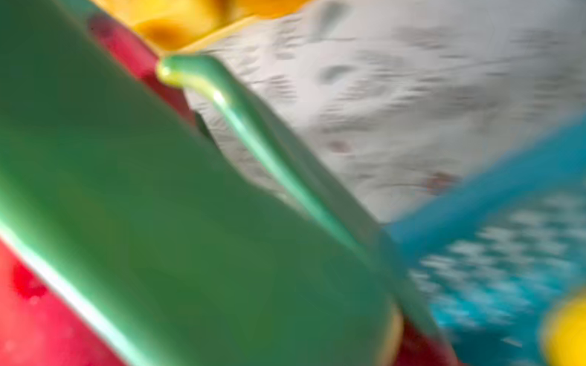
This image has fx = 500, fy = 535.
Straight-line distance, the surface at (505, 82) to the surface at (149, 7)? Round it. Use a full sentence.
A straight line from the surface at (505, 82) to the surface at (149, 7) would be 25 cm long.
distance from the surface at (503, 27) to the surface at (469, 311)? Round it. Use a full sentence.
The segment joining the surface at (503, 27) and the surface at (469, 311) has a length of 15 cm.
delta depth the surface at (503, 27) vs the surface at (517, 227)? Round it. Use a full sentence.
The offset in depth of the surface at (503, 27) relative to the surface at (517, 227) is 11 cm.
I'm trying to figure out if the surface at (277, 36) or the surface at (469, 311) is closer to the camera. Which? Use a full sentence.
From the camera's viewpoint, the closer of the surface at (277, 36) and the surface at (469, 311) is the surface at (469, 311).
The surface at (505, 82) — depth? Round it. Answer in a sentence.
The distance between the camera and the surface at (505, 82) comes out to 30 cm.
